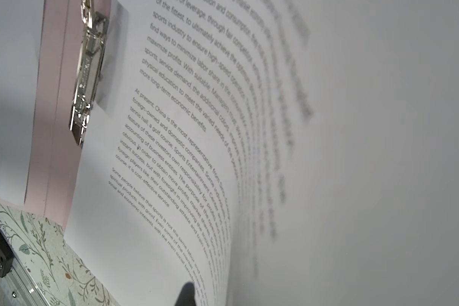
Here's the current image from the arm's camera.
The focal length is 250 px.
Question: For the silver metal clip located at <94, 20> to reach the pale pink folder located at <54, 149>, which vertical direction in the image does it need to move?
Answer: Down

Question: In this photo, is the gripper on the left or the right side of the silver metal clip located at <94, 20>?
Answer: Right

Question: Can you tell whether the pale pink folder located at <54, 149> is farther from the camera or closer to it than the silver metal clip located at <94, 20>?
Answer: Farther

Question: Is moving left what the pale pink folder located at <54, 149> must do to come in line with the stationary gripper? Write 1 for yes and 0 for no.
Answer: 0

